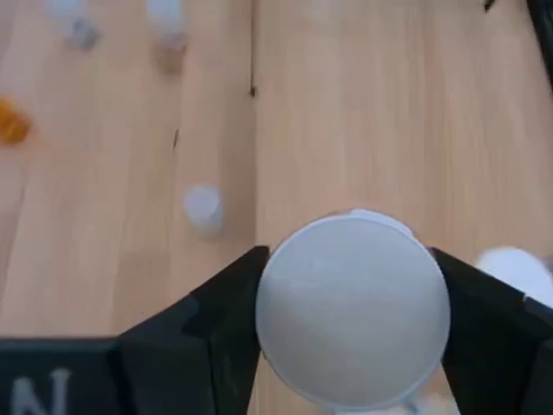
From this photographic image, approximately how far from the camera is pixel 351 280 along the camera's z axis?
0.287 feet

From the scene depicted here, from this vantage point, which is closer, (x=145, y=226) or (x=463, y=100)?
(x=463, y=100)

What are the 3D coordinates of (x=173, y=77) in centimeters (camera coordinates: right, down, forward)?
(-11.7, -14.9, 44.1)

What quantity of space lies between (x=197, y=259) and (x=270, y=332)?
296 millimetres

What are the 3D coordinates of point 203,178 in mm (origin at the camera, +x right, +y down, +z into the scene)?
(-76, -31, 403)

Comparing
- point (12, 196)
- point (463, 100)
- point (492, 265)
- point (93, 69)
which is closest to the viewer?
point (492, 265)

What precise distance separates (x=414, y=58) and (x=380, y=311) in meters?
0.269

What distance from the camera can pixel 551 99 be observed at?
18.92 inches

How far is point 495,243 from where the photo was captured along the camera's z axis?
0.245 m

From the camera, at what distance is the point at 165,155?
409 millimetres

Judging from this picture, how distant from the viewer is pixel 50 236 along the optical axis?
0.372m

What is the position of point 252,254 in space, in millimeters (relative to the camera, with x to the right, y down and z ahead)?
(-6, 13, 104)

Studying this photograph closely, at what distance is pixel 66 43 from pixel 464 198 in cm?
45.5

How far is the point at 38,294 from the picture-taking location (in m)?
0.355

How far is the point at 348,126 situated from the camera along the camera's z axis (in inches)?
10.56

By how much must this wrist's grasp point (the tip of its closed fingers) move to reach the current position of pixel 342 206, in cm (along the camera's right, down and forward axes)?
(2.4, -1.9, 13.9)

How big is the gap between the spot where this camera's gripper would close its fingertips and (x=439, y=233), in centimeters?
16.5

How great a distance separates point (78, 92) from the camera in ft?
1.396

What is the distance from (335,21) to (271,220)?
177 mm

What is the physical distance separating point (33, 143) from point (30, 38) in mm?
135

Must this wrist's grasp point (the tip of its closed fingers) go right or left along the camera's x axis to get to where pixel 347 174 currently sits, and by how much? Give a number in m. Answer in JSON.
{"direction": "right", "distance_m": 0.029}

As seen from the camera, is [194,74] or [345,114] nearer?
[345,114]

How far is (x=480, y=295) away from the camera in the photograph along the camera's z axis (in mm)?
74

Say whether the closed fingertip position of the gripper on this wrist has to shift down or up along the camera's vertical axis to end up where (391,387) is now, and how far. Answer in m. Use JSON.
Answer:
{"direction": "down", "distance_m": 0.022}

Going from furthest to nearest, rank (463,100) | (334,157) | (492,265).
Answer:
(463,100) > (334,157) > (492,265)

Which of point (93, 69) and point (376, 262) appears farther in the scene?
point (93, 69)

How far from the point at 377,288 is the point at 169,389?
0.052 metres
